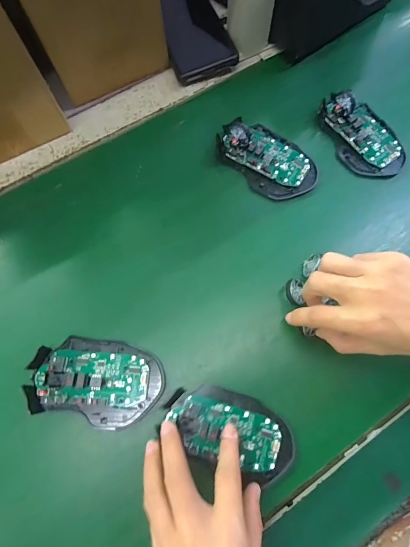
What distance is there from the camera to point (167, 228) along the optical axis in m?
0.522

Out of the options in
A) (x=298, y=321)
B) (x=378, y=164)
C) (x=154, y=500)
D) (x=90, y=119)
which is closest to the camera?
(x=154, y=500)

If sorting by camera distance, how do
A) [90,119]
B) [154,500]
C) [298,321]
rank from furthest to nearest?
[90,119]
[298,321]
[154,500]

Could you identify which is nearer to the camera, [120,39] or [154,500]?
[154,500]

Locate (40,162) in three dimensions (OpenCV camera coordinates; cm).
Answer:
(-18.3, -12.3, 37.5)

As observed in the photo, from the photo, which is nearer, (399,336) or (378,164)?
(399,336)

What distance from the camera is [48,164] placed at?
37.3cm

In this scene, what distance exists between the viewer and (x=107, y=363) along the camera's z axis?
0.958 ft

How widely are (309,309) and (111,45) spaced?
1.145 feet

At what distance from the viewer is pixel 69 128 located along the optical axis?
387 mm

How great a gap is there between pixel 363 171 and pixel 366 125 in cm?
5.6

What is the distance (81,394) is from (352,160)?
374 millimetres

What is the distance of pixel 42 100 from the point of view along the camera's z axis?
34.4cm

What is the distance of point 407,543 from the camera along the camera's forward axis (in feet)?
0.729

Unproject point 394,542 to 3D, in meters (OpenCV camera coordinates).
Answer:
(0.150, 0.212, 0.234)

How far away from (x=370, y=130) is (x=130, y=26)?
0.946ft

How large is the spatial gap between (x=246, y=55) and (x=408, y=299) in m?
0.357

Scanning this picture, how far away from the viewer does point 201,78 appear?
15.98 inches

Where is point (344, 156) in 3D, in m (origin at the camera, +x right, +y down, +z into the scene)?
(0.162, -0.134, 0.369)

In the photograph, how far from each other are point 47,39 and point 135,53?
0.300 ft

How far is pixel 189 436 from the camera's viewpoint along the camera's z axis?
27.5 cm

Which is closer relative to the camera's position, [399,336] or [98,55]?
[399,336]

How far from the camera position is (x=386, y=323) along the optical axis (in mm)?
218
